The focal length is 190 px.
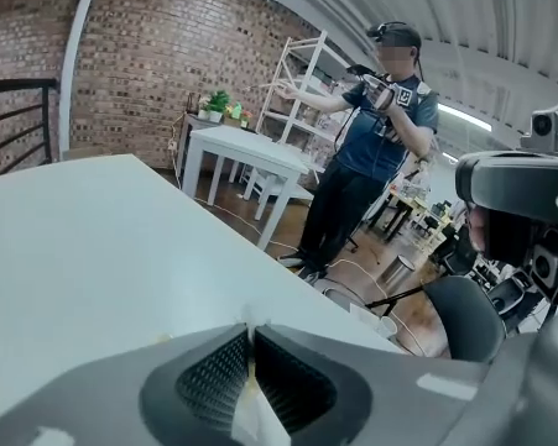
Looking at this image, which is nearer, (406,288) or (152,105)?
(152,105)

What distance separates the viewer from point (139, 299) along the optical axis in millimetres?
112

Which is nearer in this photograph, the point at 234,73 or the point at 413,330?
the point at 413,330

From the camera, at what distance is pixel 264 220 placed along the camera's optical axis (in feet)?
6.593

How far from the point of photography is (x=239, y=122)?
1.667 m

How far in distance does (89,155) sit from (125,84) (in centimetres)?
78.8

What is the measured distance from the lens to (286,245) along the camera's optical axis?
5.857 ft

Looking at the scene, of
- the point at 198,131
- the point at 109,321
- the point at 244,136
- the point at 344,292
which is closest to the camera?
the point at 109,321

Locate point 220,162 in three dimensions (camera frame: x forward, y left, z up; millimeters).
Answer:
(1590, 513, 554)

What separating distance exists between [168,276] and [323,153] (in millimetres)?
3492

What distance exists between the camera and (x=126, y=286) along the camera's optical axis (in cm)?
11.6

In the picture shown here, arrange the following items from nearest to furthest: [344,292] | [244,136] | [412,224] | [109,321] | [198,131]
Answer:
[109,321] < [198,131] < [244,136] < [344,292] < [412,224]

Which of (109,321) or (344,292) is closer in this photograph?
(109,321)

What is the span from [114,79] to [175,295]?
2.255 m

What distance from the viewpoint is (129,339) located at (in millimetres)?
86

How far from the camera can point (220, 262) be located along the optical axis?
0.182m

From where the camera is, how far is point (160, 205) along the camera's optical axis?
220 millimetres

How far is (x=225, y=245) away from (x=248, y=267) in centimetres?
3.9

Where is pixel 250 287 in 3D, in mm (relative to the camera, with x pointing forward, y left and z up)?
(170, 26, -62)

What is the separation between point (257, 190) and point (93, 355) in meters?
2.280

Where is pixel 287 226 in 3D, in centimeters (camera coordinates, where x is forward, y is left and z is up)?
(210.7, -9.9, -4.1)

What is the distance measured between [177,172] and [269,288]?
2187 mm

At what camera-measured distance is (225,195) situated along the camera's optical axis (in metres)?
2.132
